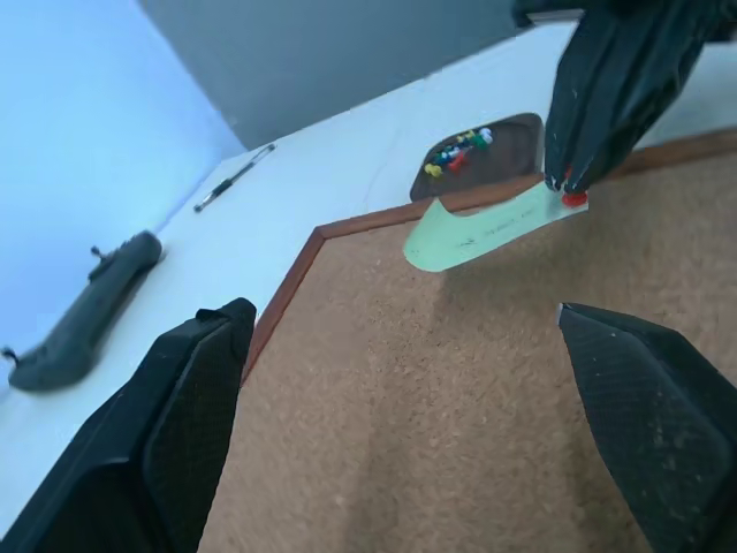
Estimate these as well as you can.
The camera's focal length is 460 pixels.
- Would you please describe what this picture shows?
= A dark gripper is holding a red pin at one end of a pale green strip of paper over a wood-framed cork board, with a few other items on the white surface around it.
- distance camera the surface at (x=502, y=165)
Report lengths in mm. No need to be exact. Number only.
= 290
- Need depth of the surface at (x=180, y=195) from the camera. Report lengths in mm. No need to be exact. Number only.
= 717
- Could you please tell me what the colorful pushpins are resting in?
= The colorful pushpins are in a small dark tray.
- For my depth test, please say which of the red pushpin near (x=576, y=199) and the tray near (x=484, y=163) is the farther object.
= tray
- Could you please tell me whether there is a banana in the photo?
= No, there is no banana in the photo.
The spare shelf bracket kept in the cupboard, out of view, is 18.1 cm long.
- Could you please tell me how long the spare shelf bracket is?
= The spare shelf bracket is 18.1 cm long.
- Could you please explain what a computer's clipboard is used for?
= A clipboard temporarily holds copied or cut data so that it can be pasted elsewhere.
